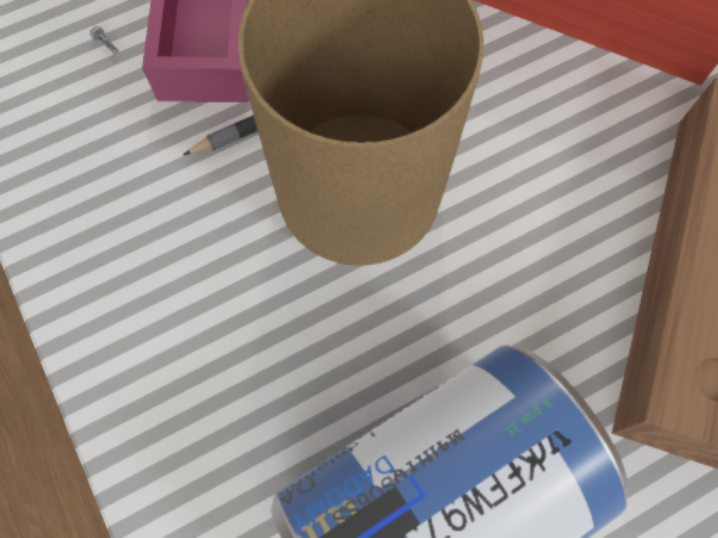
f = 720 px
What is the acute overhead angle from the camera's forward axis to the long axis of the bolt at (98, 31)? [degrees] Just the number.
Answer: 45
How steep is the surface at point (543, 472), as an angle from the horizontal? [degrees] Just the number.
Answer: 13
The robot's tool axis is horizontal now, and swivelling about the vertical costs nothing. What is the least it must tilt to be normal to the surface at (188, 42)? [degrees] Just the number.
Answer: 90
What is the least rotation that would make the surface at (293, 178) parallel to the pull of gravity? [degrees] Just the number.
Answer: 1
